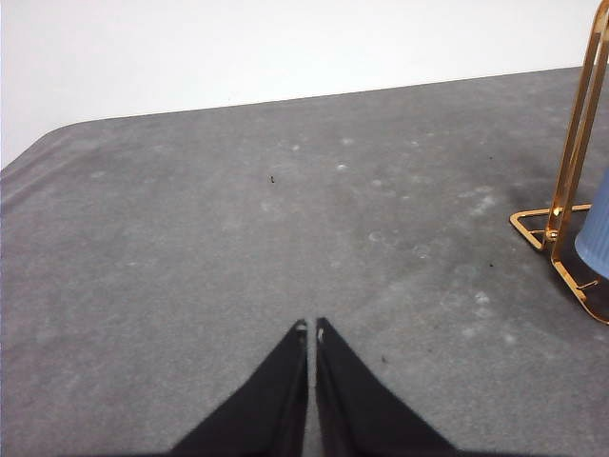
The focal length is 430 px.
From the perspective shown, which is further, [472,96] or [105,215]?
[472,96]

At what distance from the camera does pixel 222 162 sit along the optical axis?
534mm

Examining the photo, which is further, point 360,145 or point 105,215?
point 360,145

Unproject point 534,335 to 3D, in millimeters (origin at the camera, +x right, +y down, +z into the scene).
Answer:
(136, 65, 265)

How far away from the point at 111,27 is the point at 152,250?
1.514 feet

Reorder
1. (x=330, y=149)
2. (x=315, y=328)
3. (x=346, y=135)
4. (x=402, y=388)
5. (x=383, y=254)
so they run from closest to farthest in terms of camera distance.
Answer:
(x=402, y=388) < (x=315, y=328) < (x=383, y=254) < (x=330, y=149) < (x=346, y=135)

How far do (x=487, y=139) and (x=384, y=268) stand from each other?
0.888 ft

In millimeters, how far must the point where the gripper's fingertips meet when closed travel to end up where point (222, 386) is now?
157

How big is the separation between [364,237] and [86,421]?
0.774ft

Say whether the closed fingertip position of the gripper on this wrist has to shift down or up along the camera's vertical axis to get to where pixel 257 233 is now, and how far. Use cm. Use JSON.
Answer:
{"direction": "up", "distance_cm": 2.5}

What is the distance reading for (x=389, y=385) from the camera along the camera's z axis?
0.246 meters

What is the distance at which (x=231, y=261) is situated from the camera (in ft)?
1.178

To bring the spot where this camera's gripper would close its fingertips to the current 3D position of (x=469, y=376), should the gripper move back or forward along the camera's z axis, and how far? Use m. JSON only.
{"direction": "forward", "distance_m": 0.122}

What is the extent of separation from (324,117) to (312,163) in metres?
0.155

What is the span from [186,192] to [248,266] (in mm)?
164

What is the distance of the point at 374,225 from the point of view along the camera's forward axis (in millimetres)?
383

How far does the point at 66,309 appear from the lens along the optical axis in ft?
1.080

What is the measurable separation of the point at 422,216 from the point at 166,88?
526mm

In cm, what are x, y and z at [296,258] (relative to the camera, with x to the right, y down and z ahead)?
(-1.3, 2.4, 35.4)

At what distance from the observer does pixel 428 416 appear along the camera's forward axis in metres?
0.228

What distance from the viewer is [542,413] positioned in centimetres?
22.3

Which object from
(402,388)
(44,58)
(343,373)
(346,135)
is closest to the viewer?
(343,373)

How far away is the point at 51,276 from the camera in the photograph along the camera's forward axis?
14.46 inches

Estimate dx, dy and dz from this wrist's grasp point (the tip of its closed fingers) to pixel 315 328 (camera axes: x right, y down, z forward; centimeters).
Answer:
(0.1, 3.7, 16.3)

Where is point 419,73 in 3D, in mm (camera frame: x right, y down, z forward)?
(180, -260, 727)

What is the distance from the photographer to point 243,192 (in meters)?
0.459
